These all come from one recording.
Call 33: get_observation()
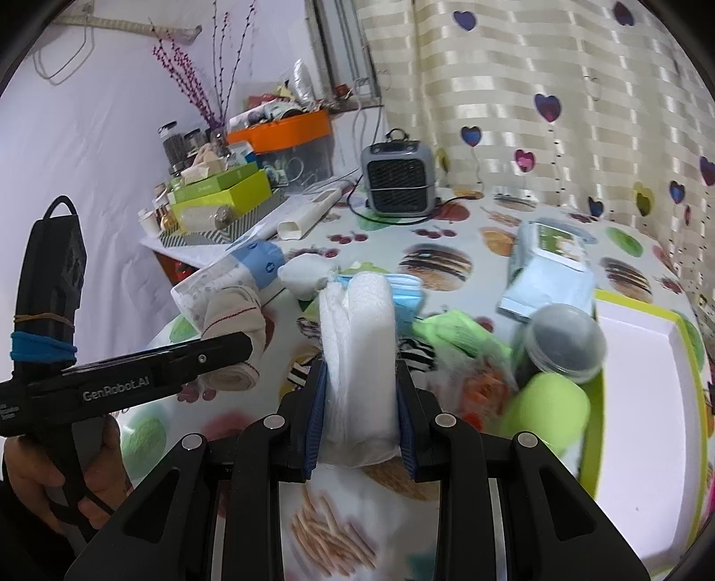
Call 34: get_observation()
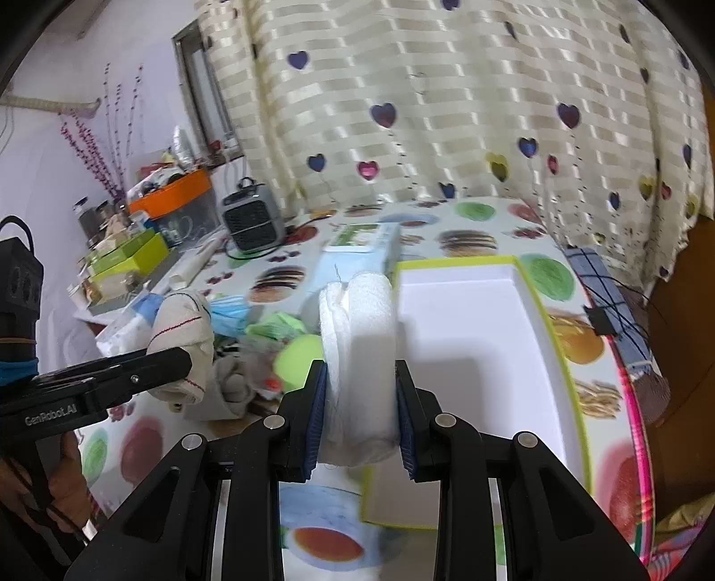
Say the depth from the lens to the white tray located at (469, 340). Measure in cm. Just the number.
25.4
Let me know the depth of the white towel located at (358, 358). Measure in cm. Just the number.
11.1
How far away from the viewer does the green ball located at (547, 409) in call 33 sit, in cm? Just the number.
11.9
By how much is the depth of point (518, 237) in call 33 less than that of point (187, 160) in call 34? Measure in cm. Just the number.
38.2
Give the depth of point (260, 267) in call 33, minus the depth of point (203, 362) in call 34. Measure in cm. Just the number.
15.8
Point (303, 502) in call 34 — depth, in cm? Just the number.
16.4
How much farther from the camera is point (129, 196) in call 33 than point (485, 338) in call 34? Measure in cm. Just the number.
46.9
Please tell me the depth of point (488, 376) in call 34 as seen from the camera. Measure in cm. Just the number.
21.7
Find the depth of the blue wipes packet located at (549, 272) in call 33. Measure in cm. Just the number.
20.5
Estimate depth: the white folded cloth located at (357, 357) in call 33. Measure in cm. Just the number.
11.1
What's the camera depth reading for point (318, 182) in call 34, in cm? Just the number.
63.0
